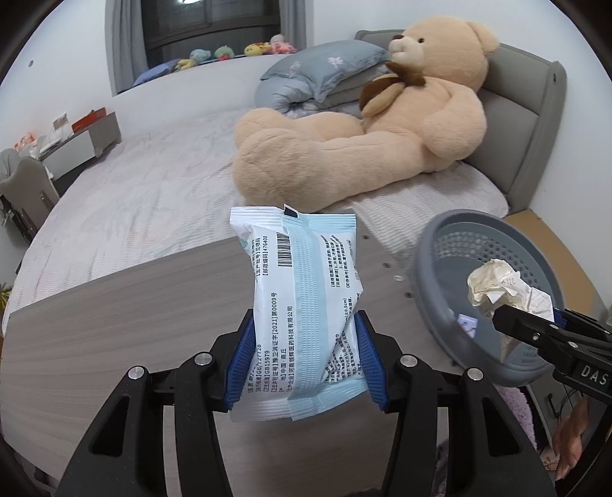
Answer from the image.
Compute the depth of the bed at <134, 191> in camera coordinates.
=> About 60.9 cm.
How far is the bed at <134, 191> from the wood-grain table at <134, 325>?
=> About 62.8 cm.
how far away is the surface at <390, 409> from the camera in this shot
=> About 6.3 cm.
distance camera the surface at <466, 238>
=> About 32.0 cm.
Work out how far the blue-white wipes packet at <306, 306> is from the camera's viewpoint.
=> About 9.8 cm.
distance from camera to the wood-grain table at <134, 325>?
=> About 20.5 cm.
